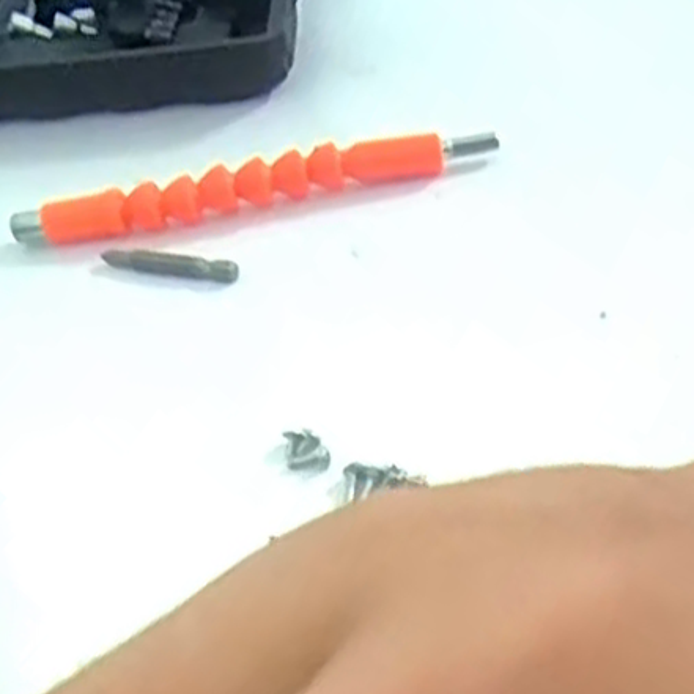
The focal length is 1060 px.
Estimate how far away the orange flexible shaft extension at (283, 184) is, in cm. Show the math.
Edges: (10, 233), (498, 137)
Actual size ≈ 17.3 cm
Size in pixels = √((498 - 10)² + (233 - 137)²) = 497 px
Distance from the camera = focal length × actual size / size in pixels = 1060 × 17.3 / 497 = 36.9 cm
